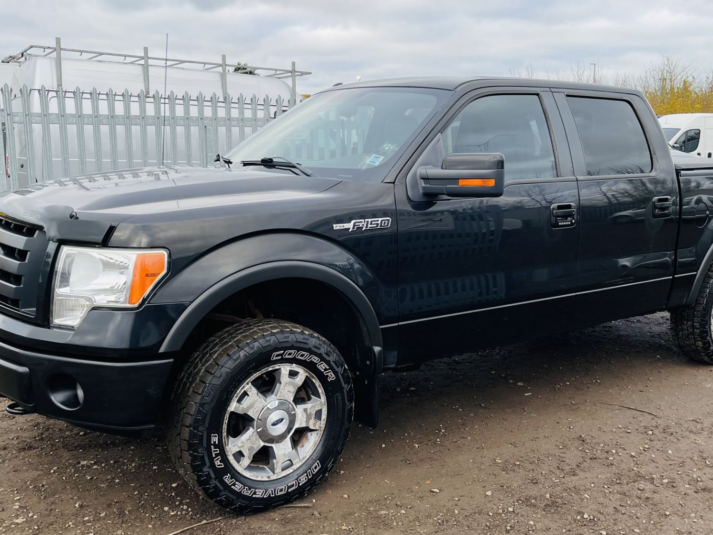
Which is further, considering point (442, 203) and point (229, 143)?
point (229, 143)

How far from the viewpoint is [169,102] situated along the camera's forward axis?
8.10 m

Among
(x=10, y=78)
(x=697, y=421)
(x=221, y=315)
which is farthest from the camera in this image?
(x=10, y=78)

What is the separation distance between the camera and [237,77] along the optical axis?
12.0 m

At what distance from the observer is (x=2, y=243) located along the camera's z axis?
124 inches

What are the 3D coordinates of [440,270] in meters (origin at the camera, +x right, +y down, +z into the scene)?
(0.41, 0.01, 3.54)

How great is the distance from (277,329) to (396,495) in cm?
96

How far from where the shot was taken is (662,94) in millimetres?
35086

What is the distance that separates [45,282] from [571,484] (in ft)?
8.15

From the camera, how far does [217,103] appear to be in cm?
865

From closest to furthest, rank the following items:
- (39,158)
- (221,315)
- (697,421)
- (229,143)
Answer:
(221,315) → (697,421) → (39,158) → (229,143)

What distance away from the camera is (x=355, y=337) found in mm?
3433

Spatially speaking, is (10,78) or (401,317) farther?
(10,78)

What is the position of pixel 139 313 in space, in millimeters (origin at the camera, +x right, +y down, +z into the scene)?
(-820, 172, 2794)

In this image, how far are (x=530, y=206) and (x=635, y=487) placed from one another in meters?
1.47

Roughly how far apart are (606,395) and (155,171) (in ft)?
10.0

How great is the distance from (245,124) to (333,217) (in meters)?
6.10

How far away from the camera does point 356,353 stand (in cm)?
347

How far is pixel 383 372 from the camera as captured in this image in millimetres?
3572

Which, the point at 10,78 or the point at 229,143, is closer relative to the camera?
the point at 229,143

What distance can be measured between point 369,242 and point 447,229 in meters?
0.44

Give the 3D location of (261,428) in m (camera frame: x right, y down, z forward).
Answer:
(-0.40, 0.68, 3.10)

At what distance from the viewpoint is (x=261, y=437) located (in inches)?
123
